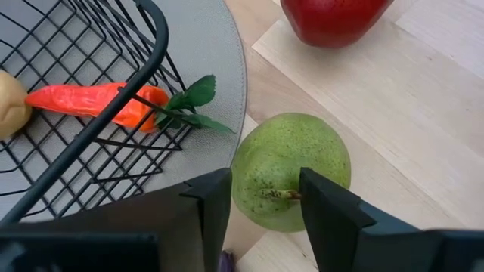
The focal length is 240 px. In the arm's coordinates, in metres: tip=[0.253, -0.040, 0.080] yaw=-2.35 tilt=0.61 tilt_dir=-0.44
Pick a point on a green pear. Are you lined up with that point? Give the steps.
Green pear: at (291, 170)
Spot straight below the gripper: (267, 175)
Offset right in the image: about 0.011 m
Offset up in the image: about 0.003 m
Image right, in the arm's axes = (cos(yaw), sin(yaw)) = (cos(-2.35), sin(-2.35)) = (-0.703, -0.711)
Image up, in the arm's axes = (-sin(yaw), cos(yaw)) = (0.711, -0.703)
Move = offset right * image right + offset up * image up = 0.011 * (-0.703, -0.711) + 0.003 * (0.711, -0.703) = (-0.006, -0.010) m
New position = tip + move = (0.253, -0.040) + (-0.006, -0.010) = (0.247, -0.050) m
Length of the move = sqrt((-0.006)^2 + (-0.010)^2) = 0.012 m
Lined up (within 0.02 m)? 0.012 < 0.02, so yes
